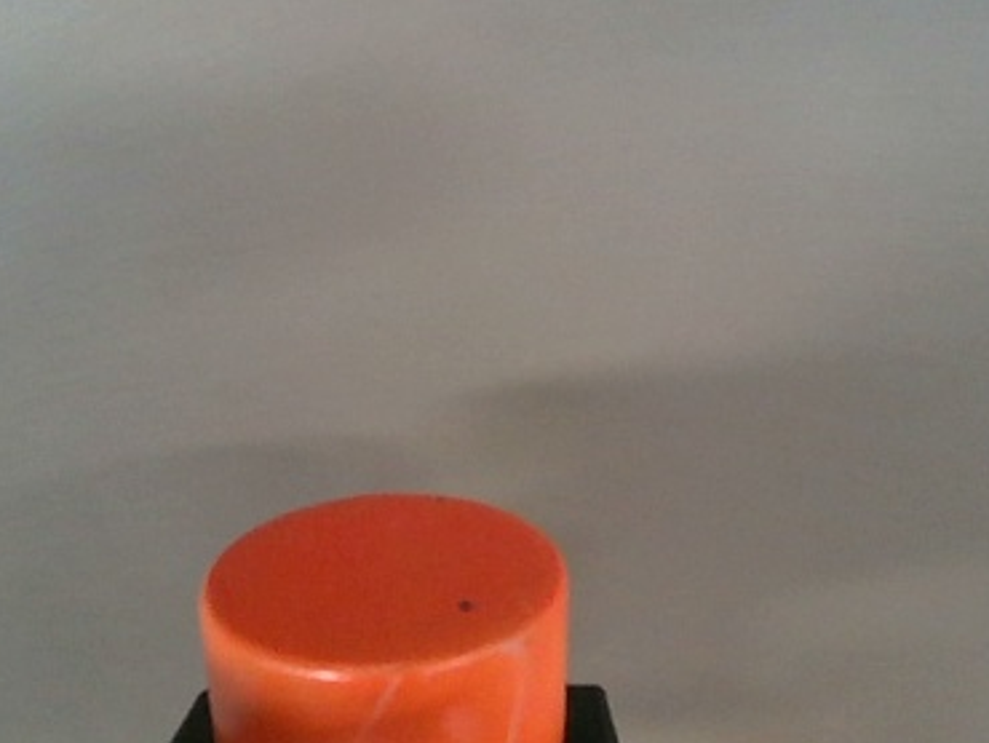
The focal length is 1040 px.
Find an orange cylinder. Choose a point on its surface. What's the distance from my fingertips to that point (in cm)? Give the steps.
Where the fingertips would meet: pixel (403, 742), depth ≈ 16.4 cm
Orange cylinder: pixel (386, 632), depth ≈ 11.5 cm
Ahead = object depth − fingertip depth = 11.5 − 16.4 = -4.9 cm
Right of the fingertips ≈ 0.1 cm
Down from the fingertips ≈ -3.1 cm
Total distance = √(ahead² + right² + down²) = √((-4.9)² + 0.1² + (-3.1)²) = 5.8 cm
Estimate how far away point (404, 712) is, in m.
0.110
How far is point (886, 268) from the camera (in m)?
0.183
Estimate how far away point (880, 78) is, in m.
0.172
